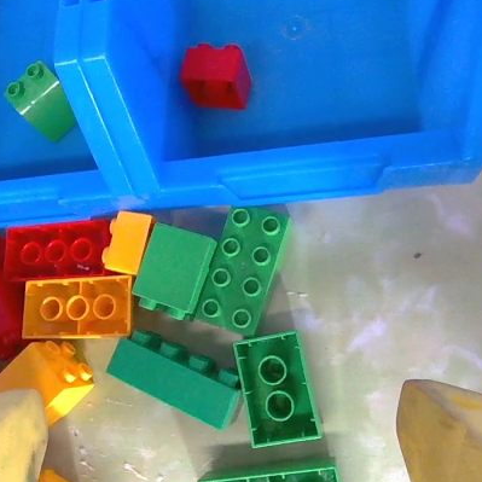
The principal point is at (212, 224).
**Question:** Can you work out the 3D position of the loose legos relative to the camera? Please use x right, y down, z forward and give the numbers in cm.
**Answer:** -1.9, 3.5, 23.0

